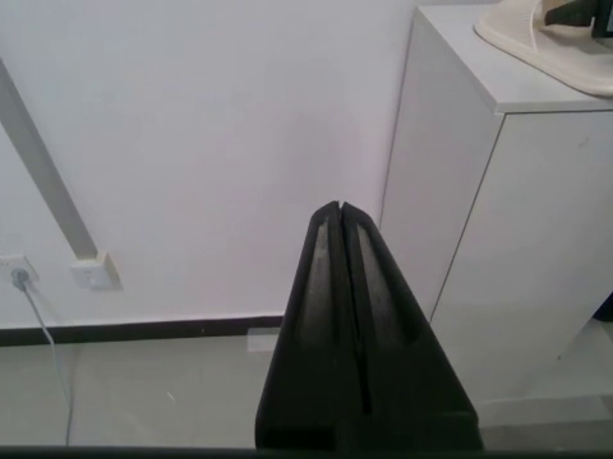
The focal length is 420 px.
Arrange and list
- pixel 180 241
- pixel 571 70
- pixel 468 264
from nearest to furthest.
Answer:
pixel 571 70
pixel 468 264
pixel 180 241

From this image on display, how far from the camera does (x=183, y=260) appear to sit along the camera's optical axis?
81.4cm

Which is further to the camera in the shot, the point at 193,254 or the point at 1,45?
the point at 193,254

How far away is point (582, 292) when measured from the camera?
521 millimetres

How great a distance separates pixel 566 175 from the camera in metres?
0.37

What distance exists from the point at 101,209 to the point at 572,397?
99.6 centimetres

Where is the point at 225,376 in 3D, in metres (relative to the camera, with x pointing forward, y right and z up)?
(0.930, -0.183, -0.330)

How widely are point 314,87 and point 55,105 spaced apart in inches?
13.99

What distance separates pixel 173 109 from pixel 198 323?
1.757 ft

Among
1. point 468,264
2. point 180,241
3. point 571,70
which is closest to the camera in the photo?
point 571,70

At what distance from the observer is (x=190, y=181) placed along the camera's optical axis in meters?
0.68

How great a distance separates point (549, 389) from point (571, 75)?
2.217ft

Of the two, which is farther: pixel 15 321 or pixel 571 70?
pixel 15 321

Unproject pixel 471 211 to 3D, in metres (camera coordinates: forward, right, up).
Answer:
(0.389, 0.153, 0.017)

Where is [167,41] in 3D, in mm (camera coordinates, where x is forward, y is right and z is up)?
(522, -173, 235)

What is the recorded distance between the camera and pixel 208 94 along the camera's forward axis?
575 mm

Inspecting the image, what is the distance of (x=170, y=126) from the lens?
605mm

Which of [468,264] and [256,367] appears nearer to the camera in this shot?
[468,264]

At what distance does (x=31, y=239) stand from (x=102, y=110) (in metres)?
0.33

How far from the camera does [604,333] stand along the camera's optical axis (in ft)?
2.82

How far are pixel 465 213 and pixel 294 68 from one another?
30.5 cm

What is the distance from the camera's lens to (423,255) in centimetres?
53.1

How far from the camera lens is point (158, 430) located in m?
0.86
